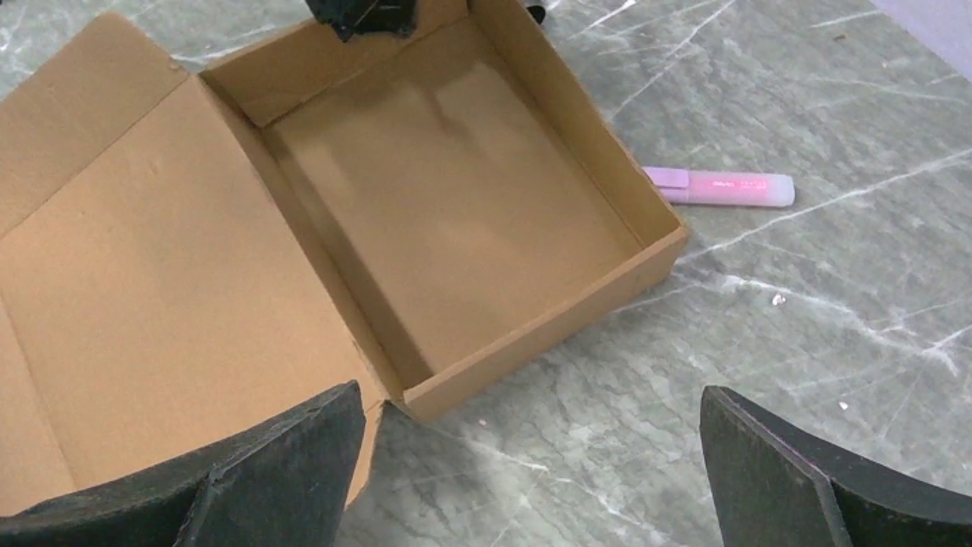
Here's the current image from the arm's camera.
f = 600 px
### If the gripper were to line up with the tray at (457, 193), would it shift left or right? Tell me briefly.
Left, no doubt.

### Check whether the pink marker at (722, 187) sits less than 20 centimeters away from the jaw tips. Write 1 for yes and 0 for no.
0

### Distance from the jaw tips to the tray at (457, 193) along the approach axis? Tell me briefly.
24.9 centimeters along the approach axis.

